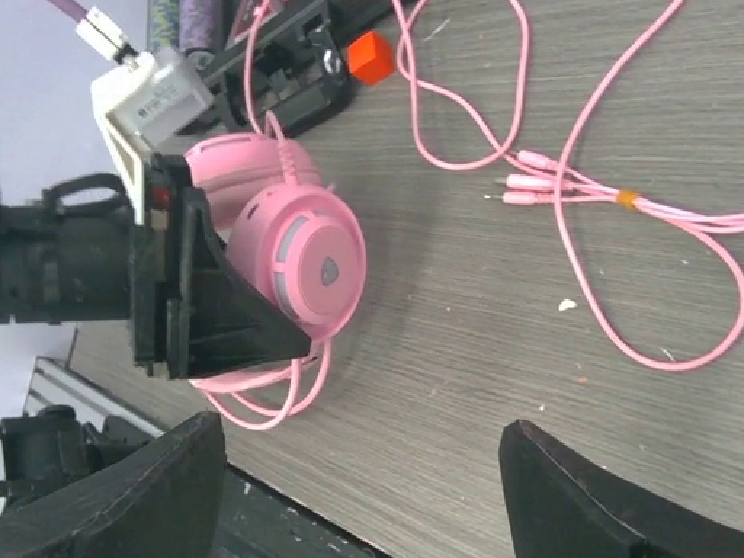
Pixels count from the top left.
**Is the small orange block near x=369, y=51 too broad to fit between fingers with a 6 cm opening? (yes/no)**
no

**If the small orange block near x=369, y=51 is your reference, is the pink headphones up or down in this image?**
down

